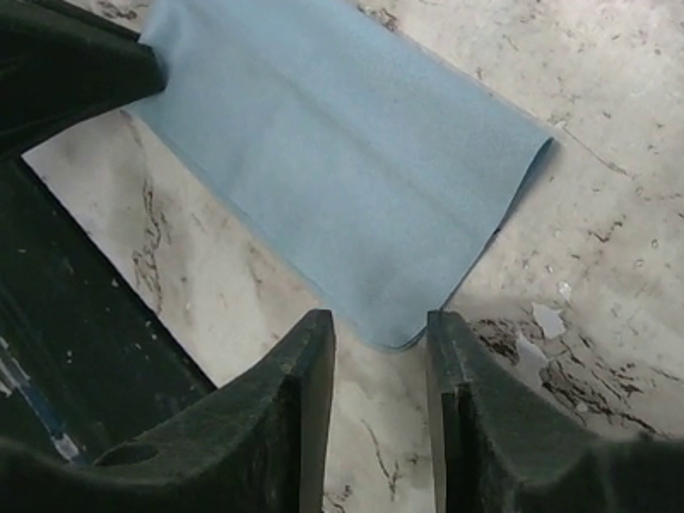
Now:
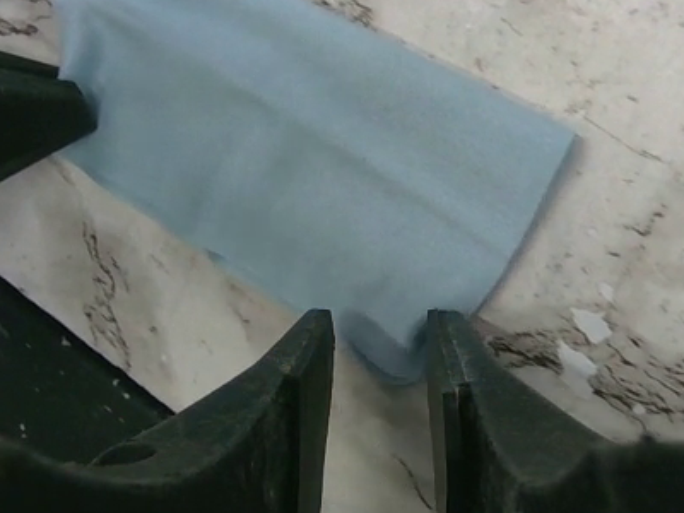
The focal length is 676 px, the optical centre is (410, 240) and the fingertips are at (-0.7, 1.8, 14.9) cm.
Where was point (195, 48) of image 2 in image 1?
[252, 35]
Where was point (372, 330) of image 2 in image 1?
[363, 300]
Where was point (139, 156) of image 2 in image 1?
[196, 125]
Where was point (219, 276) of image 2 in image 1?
[243, 237]
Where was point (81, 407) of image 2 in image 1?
[117, 342]
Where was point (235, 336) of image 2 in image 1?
[248, 293]
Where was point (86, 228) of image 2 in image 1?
[146, 185]
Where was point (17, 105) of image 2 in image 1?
[98, 56]
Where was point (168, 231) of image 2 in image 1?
[210, 194]
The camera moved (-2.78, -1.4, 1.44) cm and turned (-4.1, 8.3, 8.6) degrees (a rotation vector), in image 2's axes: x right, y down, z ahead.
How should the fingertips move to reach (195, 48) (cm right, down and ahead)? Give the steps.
Match in image 1: (252, 35)
Lens distortion: small
Without the rotation = (252, 35) rotated by (4.1, -8.3, -8.6) degrees = (104, 5)
Disparity in x = 104 - 195 = -91 px
Pixels from centre = 104 - 410 = -306 px
Depth = (focal length * move right - pixels from centre * move ahead) / disparity = (676 * (-2.78) - (-306) * 1.44) / (-91) = (-1879.28 - (-440.64)) / (-91) = -1438.64 / (-91) = 15.8 cm
Right of the camera = (x - centre x) * depth / focal length = (195 - 410) * 15.8 / 676 = -5.0 cm
Down from the camera = (y - centre y) * depth / focal length = (48 - 240) * 15.8 / 676 = -4.5 cm
Offset = (right, down, depth) - fingertips = (-5.0, -4.5, 15.8) - (-0.7, 1.8, 14.9) = (-4.3, -6.3, 0.9) cm
Would closing now pinch that exact spot? no
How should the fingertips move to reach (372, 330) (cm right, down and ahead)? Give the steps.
Match in image 1: (363, 300)
Lens distortion: small
Without the rotation = (363, 300) rotated by (4.1, -8.3, -8.6) degrees = (270, 266)
Disparity in x = 270 - 372 = -102 px
Pixels from centre = 270 - 410 = -140 px
Depth = (focal length * move right - pixels from centre * move ahead) / disparity = (676 * (-2.78) - (-140) * 1.44) / (-102) = (-1879.28 - (-201.6)) / (-102) = -1677.68 / (-102) = 16.4 cm
Right of the camera = (x - centre x) * depth / focal length = (372 - 410) * 16.4 / 676 = -0.9 cm
Down from the camera = (y - centre y) * depth / focal length = (330 - 240) * 16.4 / 676 = 2.2 cm
Offset = (right, down, depth) - fingertips = (-0.9, 2.2, 16.4) - (-0.7, 1.8, 14.9) = (-0.2, 0.4, 1.5) cm
Would closing now pinch that exact spot? maybe
